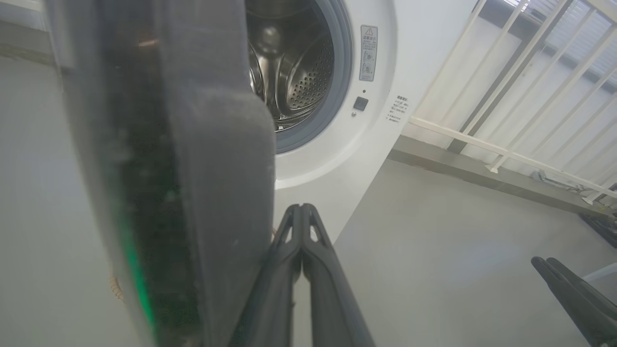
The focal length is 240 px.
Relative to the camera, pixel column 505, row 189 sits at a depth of 150 cm.
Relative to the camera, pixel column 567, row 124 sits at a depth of 132 cm.
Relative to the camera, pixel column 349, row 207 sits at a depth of 53 cm.
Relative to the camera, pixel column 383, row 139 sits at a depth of 43 cm.
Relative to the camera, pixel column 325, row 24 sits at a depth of 34 cm.
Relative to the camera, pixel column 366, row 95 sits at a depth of 39 cm.
